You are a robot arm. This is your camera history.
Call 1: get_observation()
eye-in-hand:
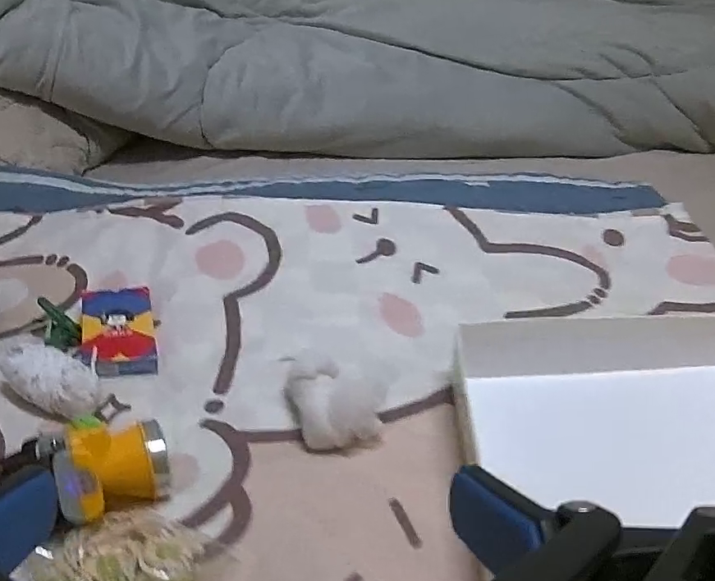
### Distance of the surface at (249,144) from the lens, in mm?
736

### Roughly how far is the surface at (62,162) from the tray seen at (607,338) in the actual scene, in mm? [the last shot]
609

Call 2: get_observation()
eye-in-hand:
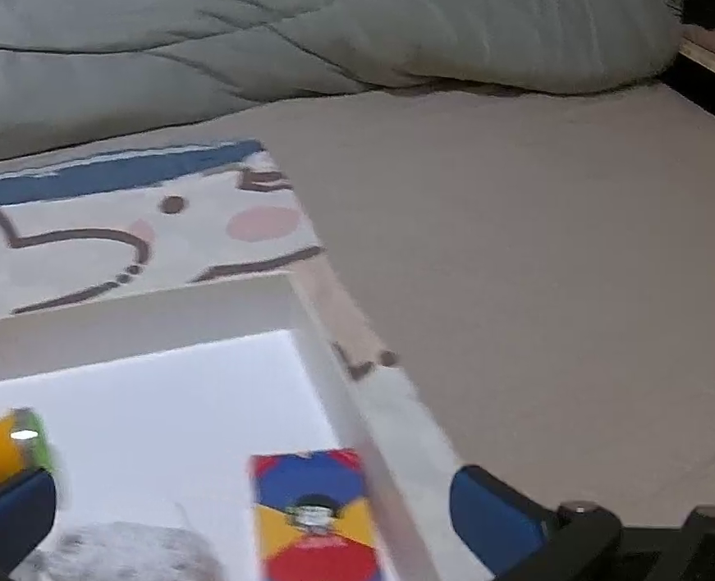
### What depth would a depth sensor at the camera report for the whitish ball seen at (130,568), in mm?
242

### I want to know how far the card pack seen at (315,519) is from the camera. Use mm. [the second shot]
300

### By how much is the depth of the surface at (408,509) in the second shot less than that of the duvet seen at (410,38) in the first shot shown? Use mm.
464

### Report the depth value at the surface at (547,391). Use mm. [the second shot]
437

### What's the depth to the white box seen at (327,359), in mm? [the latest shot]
365

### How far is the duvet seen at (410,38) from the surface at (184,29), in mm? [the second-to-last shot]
290

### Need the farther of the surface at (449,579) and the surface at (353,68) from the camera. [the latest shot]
surface at (353,68)

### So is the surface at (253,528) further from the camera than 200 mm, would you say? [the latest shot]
yep

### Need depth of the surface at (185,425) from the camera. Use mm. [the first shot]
401

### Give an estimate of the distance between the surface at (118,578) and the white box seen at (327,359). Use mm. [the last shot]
178

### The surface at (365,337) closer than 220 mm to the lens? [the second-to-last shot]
nope

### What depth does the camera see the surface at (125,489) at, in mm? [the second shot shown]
317

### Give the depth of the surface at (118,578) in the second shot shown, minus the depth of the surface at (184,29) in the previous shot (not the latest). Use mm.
-479

